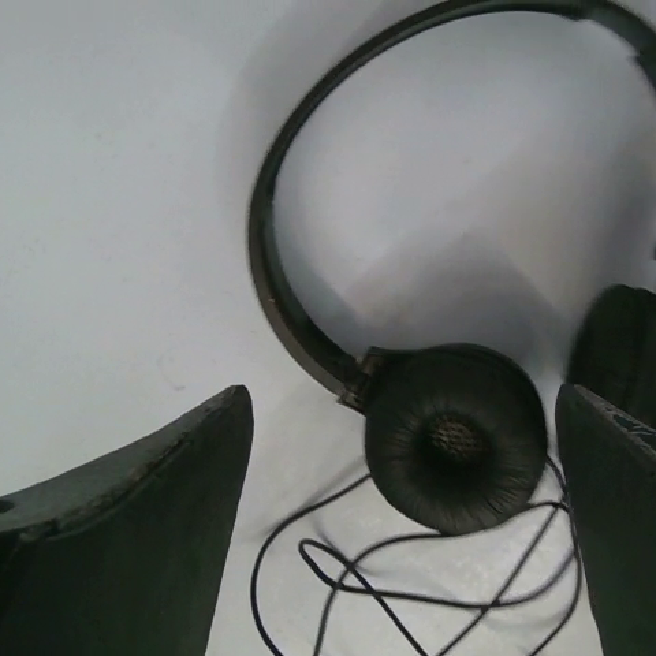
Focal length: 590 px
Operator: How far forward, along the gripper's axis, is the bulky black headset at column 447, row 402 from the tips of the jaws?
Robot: 2.6 cm
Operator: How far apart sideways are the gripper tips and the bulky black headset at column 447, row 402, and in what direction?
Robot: right: 1.4 cm
